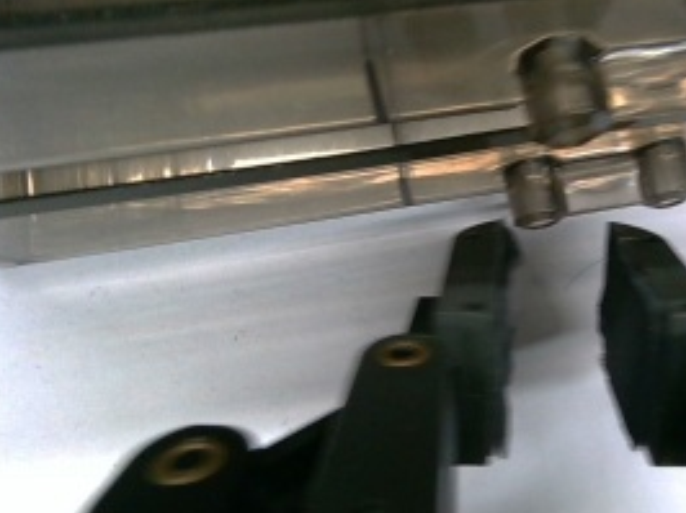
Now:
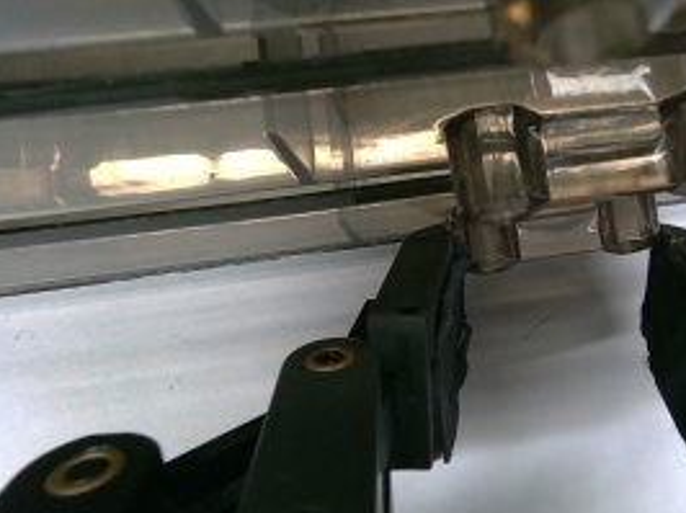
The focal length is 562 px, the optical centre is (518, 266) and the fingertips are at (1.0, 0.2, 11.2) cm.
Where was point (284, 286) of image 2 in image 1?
[339, 248]
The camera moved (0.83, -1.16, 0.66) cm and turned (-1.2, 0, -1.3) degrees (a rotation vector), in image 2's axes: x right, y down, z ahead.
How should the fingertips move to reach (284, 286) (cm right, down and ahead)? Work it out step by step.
Same point in image 1: (339, 248)
Lens distortion: small
With the camera's turn undone = (339, 248) rotated by (1.2, 0, 1.3) degrees = (339, 232)
Disparity in x = 339 - 284 = 55 px
Pixels from centre = 339 - 518 = -179 px
Depth = (focal length * move right - pixels from centre * move ahead) / disparity = (562 * 0.83 - (-179) * 0.66) / 55 = (466.46 - (-118.14)) / 55 = 584.6 / 55 = 10.6 cm
Right of the camera = (x - centre x) * depth / focal length = (284 - 518) * 10.6 / 562 = -4.4 cm
Down from the camera = (y - centre y) * depth / focal length = (286 - 266) * 10.6 / 562 = 0.4 cm
From the fingertips = (right, down, depth) - fingertips = (-4.4, 0.4, 10.6) - (1.0, 0.2, 11.2) = (-5.4, 0.2, -0.6) cm
Would closing now pinch that exact spot? no
